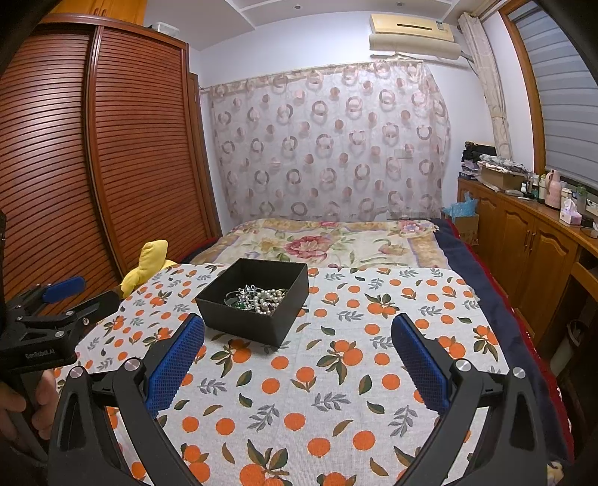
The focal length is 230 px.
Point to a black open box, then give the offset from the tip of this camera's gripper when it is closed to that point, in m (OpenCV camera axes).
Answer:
(239,322), offset (-0.077, 0.054, 0.155)

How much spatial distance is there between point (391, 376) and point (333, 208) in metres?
2.06

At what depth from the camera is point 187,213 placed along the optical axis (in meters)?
1.23

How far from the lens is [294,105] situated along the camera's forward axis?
183.6 cm

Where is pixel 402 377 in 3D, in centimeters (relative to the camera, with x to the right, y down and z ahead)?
(11.7, 14.0, 21.2)

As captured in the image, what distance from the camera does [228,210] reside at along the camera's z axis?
243.0cm

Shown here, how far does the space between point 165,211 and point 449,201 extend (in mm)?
2358

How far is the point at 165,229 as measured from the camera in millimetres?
1059

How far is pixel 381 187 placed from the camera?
199.6 centimetres

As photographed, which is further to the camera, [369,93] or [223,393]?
[369,93]

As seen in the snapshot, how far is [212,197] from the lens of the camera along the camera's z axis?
2.15m

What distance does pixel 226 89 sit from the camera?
1842 mm

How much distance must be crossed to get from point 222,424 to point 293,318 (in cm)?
17.9

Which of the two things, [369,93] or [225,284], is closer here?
[225,284]

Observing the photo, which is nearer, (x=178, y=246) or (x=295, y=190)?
(x=178, y=246)

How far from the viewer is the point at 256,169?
217.3 centimetres

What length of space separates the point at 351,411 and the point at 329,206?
2.11 m

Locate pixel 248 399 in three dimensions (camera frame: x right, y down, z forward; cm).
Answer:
(-5.4, 16.1, 21.2)
